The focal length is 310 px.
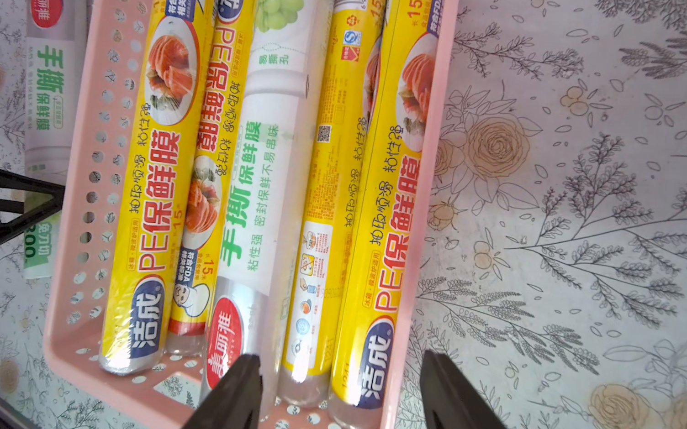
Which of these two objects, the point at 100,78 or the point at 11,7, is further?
the point at 11,7

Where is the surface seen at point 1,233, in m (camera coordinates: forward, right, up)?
(0.249, -0.283, -0.014)

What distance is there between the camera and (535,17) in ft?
0.67

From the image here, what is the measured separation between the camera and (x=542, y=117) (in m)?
0.20

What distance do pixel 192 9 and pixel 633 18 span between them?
0.29 meters

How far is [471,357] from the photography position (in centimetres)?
21.2

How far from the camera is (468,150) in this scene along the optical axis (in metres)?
0.21

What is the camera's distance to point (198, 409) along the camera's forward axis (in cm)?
6.9

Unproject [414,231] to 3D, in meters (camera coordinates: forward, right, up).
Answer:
(0.148, 0.033, -0.007)

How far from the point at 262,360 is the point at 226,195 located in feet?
0.39

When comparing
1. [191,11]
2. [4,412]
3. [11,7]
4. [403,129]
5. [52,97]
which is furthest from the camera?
[11,7]

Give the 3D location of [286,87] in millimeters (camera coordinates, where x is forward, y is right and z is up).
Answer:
(181, -34, 71)

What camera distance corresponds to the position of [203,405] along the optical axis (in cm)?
7.0

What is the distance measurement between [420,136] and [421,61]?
0.139 feet

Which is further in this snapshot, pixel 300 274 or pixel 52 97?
pixel 52 97

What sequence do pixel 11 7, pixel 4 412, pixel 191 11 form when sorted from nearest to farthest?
pixel 191 11 → pixel 4 412 → pixel 11 7

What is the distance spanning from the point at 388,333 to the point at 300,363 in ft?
0.20

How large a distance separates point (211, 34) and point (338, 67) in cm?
11.2

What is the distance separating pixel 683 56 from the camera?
17.9 centimetres

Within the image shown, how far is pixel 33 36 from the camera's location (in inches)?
11.85

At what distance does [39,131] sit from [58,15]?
0.382 ft

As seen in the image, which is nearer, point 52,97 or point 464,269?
point 464,269

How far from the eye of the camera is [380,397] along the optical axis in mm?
196
